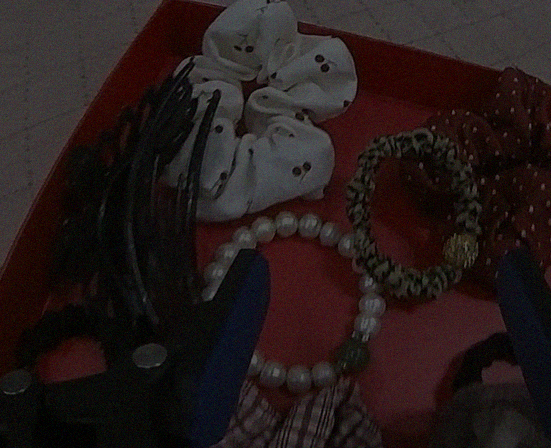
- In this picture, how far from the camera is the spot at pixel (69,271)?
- 15 centimetres
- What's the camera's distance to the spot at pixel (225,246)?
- 18 centimetres
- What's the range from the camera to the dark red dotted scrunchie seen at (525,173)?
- 18 centimetres
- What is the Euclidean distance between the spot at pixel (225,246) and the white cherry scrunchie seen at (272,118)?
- 6 centimetres
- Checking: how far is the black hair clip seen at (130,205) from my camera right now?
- 15 centimetres
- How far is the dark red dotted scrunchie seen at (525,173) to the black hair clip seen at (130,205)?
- 15 centimetres
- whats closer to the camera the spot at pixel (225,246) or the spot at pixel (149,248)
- the spot at pixel (149,248)
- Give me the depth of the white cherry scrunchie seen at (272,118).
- 20 centimetres
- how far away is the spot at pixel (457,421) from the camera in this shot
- 12 centimetres
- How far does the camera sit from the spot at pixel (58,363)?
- 16 centimetres
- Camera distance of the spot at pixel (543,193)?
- 17 centimetres
